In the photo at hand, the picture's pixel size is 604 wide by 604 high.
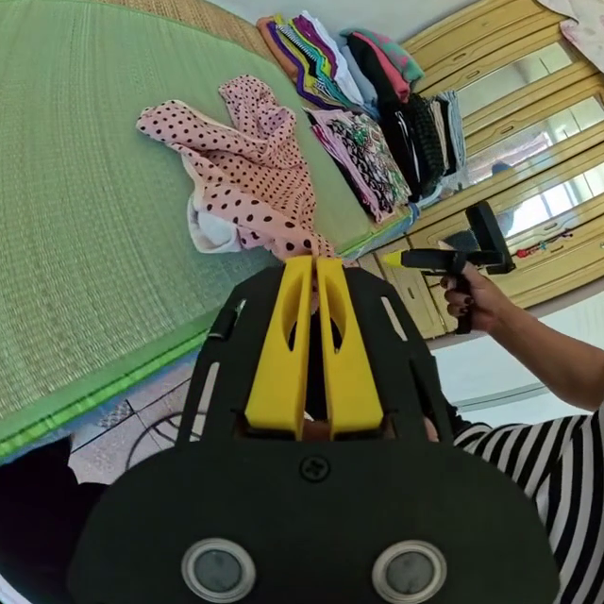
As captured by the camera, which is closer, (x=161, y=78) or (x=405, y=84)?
(x=161, y=78)

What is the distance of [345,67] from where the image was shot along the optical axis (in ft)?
2.55

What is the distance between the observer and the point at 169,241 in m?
0.36

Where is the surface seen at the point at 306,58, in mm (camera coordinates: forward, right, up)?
(783, 5, 960)

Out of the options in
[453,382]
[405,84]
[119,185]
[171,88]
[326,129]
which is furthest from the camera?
[453,382]

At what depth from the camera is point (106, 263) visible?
290 millimetres

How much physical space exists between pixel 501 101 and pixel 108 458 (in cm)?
261.7

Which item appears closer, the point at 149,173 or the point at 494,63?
the point at 149,173

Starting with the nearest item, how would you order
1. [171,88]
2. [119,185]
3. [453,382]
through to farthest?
[119,185] < [171,88] < [453,382]

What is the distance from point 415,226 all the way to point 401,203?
860mm

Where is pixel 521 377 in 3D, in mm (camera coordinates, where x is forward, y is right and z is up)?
(1619, 1692, -641)

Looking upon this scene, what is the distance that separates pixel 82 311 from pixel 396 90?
161.3 centimetres

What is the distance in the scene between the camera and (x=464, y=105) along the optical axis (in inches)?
47.62

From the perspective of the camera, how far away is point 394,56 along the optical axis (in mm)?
971

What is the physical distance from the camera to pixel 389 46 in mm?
946

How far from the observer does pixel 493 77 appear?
101.2cm

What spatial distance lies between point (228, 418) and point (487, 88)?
206.7 cm

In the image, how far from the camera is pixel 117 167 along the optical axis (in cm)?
31.5

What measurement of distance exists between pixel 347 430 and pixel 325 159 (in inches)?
36.40

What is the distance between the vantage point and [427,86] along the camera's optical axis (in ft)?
4.07

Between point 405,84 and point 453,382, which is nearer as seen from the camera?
point 405,84

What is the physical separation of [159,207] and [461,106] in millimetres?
1876

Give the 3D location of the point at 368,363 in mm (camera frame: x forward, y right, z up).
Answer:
(77, 20, -19)
